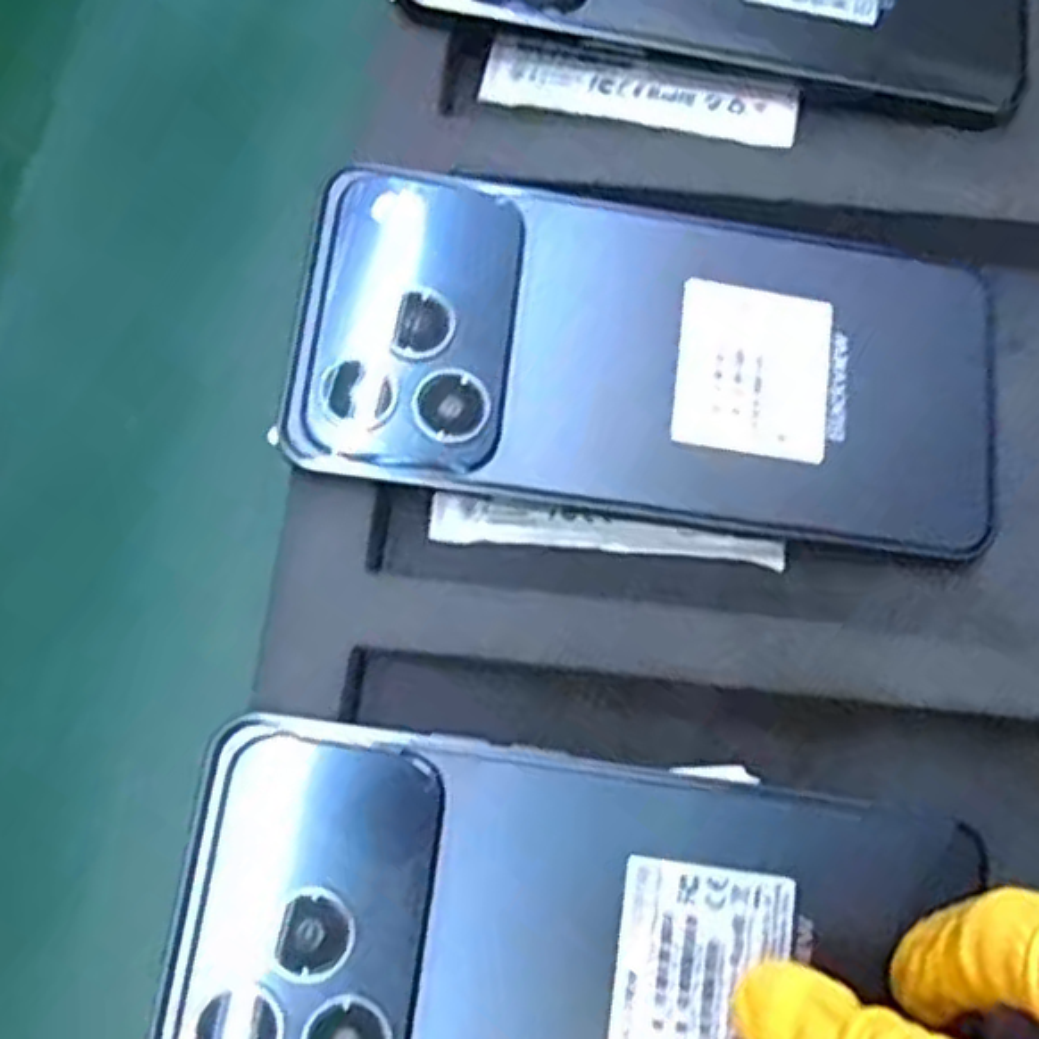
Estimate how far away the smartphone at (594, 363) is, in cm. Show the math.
Opposite edges: (303, 313), (993, 413)
True span parallel to the image plane ~ 16.1 cm
Span in the image = sqrt((993 - 303)**2 + (413 - 313)**2) = 697 px
Focal length ~ 1070 px
Depth = focal length * true span / span in the image = 1070 * 16.1 / 697 = 24.7 cm
